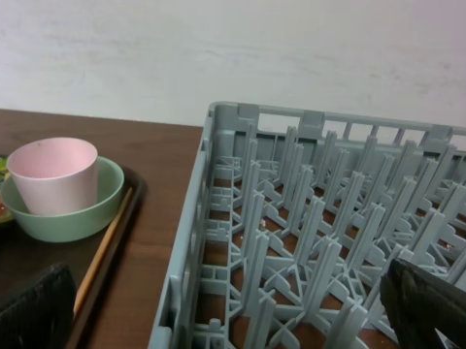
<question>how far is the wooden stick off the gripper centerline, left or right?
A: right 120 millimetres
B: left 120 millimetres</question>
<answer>B</answer>
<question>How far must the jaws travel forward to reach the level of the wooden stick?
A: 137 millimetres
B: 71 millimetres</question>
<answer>A</answer>
